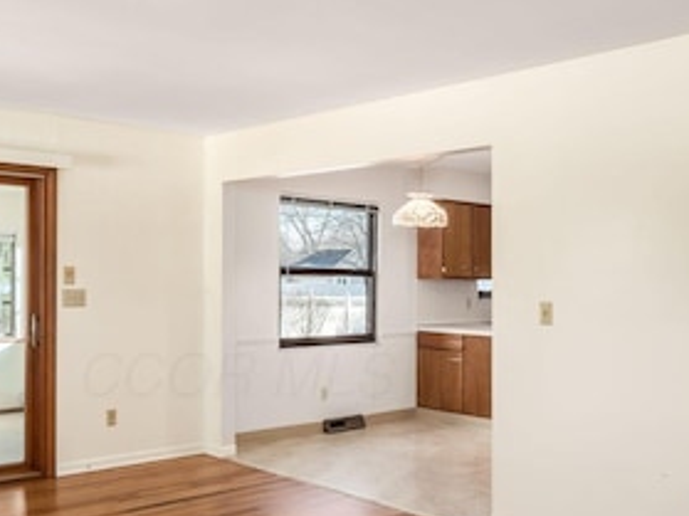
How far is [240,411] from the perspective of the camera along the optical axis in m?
6.65

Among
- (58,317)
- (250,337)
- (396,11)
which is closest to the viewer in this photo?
(396,11)

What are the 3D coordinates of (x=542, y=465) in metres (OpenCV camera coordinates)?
(0.98, 1.05, 4.17)

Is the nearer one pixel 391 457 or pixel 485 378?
pixel 391 457

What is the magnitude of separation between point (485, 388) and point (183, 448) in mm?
3051

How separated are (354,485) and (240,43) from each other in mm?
2944

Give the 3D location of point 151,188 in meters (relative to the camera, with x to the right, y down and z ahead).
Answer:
(-1.42, -0.49, 5.96)

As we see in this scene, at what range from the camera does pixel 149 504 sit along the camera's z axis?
184 inches

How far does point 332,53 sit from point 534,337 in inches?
67.1

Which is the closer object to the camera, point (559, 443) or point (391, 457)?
point (559, 443)

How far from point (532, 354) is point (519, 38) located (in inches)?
58.8

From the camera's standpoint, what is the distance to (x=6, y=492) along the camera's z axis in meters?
4.85

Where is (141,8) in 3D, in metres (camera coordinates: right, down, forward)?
(-0.81, -0.97, 3.32)

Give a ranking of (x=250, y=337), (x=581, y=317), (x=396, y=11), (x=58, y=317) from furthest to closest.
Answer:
(x=250, y=337) > (x=58, y=317) > (x=581, y=317) > (x=396, y=11)

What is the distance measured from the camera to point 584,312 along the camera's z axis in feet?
13.4

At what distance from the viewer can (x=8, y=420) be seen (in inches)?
211

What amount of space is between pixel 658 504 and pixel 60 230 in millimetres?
3916

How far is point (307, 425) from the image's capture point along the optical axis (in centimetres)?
716

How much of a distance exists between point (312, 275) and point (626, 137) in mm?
3808

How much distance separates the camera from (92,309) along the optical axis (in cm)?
556

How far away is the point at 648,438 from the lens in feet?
12.5

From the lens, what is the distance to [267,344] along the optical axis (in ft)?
22.6
